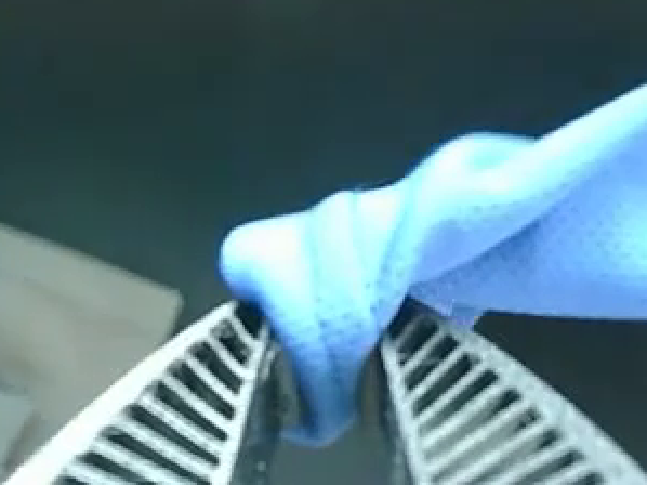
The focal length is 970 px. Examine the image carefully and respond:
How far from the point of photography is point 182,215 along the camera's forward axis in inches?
17.92

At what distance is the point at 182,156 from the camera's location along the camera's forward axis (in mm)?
462

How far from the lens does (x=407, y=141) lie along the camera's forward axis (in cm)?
43.5

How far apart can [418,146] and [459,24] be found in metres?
0.064

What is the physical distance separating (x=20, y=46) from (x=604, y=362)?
31.9cm

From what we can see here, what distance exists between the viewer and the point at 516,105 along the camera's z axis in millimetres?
426

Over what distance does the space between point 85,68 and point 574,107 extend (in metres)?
0.235

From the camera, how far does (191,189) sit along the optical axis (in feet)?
1.502

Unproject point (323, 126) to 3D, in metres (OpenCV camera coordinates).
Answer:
(0.000, -0.053, 0.449)

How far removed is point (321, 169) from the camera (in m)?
0.443

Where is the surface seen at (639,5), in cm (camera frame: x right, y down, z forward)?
(14.4, -10.8, 42.8)

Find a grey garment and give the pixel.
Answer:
(9, 341)

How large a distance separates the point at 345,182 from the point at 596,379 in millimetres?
140

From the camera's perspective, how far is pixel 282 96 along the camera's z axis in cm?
45.8

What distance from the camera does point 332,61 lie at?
1.499 ft
